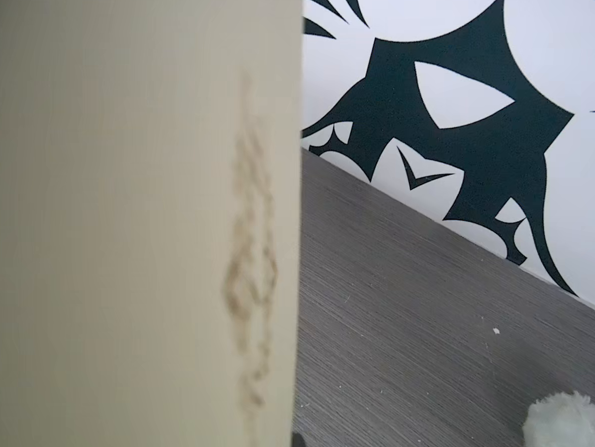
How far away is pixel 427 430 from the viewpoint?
0.326 m

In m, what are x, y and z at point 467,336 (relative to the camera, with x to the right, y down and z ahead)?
(0.201, 0.126, 0.395)

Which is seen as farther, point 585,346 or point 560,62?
point 585,346

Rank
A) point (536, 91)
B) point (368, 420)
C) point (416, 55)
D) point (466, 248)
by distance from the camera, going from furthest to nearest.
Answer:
point (466, 248), point (416, 55), point (536, 91), point (368, 420)

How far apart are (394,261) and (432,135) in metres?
0.167

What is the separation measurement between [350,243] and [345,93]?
20.7 centimetres

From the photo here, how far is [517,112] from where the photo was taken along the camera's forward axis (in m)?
0.403

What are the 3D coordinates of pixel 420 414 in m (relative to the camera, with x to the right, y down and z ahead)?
(0.126, 0.184, 0.334)

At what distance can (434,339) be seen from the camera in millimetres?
388

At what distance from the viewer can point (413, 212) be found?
514 mm

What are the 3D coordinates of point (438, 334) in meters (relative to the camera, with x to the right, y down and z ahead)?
(0.166, 0.124, 0.393)

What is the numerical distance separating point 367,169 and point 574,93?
0.263 meters

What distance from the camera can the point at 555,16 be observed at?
13.68 inches

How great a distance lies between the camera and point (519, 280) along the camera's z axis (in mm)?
452

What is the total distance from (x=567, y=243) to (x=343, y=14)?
0.394 metres

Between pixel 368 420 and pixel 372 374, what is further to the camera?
pixel 372 374

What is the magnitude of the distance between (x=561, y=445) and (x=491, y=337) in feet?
0.497

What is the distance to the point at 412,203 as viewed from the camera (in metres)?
0.538

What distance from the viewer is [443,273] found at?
1.474ft

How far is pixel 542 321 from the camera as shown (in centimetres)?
41.7

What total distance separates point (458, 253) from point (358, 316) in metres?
0.179

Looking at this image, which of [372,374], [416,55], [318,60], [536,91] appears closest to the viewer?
[372,374]

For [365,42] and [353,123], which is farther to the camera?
[353,123]
